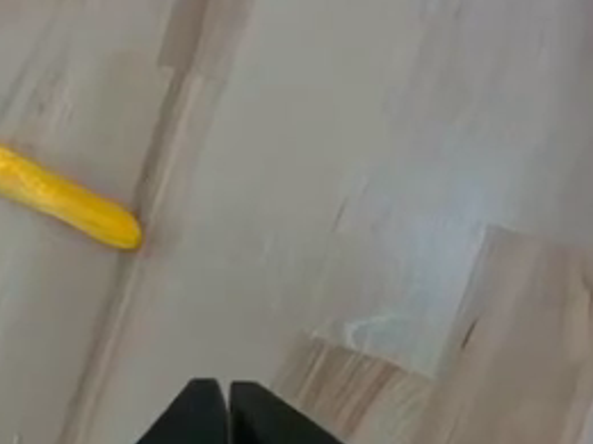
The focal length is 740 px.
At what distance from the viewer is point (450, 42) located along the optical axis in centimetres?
23.6

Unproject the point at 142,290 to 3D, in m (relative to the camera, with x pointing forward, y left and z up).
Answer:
(0.226, 0.048, -0.021)

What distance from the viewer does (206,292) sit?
22.7 centimetres

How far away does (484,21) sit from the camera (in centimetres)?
23.7

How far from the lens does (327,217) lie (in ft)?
0.755

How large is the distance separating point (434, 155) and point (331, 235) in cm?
3.8

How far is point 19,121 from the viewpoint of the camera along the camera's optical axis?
23.0 cm

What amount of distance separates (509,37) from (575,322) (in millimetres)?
85

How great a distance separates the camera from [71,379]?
0.223 meters

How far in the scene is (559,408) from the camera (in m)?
0.227

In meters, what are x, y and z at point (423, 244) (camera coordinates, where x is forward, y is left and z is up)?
(0.230, -0.036, -0.007)

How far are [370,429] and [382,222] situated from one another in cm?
6.2

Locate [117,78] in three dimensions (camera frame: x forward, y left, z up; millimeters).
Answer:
(232, 57, 46)

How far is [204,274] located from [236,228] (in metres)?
0.017

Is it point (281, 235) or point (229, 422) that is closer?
point (229, 422)

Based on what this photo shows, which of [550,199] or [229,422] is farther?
[550,199]

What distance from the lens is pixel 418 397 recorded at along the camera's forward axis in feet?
0.742

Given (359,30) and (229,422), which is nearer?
(229,422)

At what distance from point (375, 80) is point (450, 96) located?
0.022 metres

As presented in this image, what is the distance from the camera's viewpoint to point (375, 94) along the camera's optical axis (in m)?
0.234

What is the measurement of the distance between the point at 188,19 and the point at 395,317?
0.112 m
